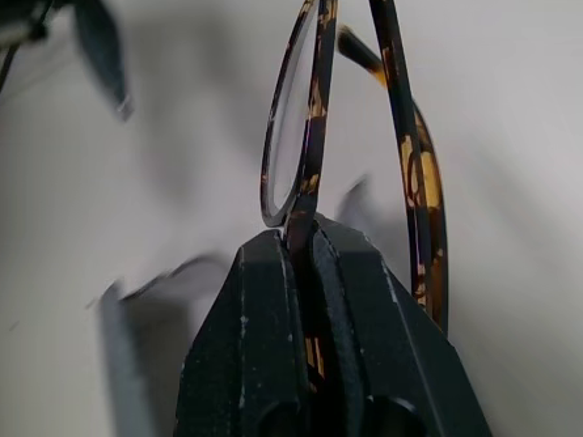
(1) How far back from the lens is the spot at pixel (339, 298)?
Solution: ~6.9 centimeters
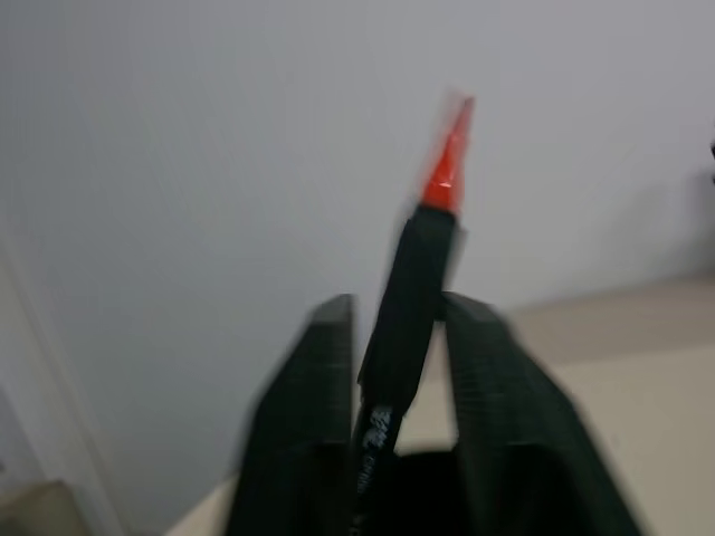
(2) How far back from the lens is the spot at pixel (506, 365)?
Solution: ~7.3 centimeters
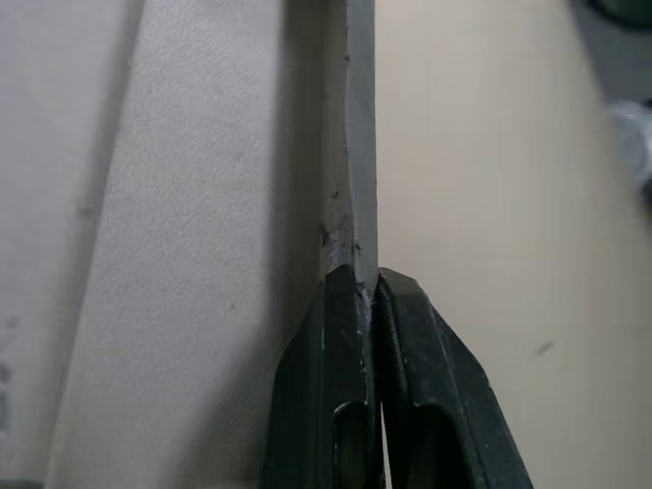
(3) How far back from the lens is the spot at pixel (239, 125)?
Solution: ~10.9 centimeters
